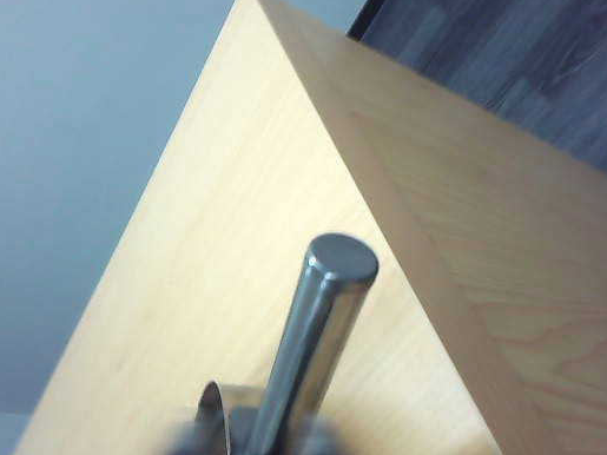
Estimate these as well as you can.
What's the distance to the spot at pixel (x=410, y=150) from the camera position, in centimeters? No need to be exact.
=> 37 centimeters
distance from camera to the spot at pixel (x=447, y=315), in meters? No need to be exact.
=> 0.22 meters
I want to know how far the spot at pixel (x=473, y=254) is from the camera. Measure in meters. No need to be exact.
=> 0.29 meters
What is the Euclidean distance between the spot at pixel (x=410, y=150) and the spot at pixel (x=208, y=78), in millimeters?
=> 251 millimeters
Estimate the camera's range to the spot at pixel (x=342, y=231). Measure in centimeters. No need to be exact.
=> 27 centimeters
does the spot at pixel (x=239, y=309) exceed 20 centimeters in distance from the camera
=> yep
